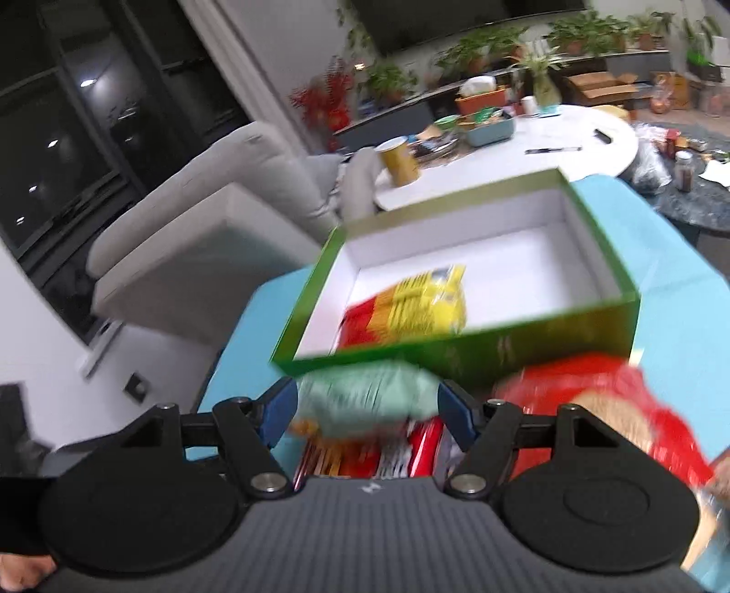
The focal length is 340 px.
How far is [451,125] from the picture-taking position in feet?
3.114

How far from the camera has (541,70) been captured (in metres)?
0.782

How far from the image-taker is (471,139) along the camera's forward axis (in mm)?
824

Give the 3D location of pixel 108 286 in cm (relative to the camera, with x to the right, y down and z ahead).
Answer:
(-56.9, -3.5, 58.0)

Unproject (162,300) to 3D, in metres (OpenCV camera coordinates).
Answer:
(-0.428, -0.004, 0.612)

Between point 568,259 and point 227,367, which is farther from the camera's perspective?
point 227,367

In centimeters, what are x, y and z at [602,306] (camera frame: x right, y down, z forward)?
(13.8, 0.2, 16.7)

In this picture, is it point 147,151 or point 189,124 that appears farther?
point 189,124

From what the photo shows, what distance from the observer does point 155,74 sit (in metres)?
1.242

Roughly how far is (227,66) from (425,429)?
7.687 ft

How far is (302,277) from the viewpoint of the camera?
502mm

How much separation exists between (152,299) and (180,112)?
1.424 meters

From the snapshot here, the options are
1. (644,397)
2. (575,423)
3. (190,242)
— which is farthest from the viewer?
(190,242)

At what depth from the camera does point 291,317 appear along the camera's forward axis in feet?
0.979

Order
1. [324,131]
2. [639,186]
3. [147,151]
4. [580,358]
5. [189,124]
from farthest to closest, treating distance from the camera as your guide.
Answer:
[324,131], [189,124], [147,151], [639,186], [580,358]

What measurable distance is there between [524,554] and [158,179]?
1.803 meters

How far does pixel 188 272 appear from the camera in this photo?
52.8 cm

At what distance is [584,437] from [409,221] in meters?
0.332

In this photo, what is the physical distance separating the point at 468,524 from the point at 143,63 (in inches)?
84.46

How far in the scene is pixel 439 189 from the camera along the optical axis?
0.744 metres

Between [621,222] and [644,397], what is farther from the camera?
[621,222]

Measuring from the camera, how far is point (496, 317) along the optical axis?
0.284 m

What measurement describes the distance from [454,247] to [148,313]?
0.667 meters
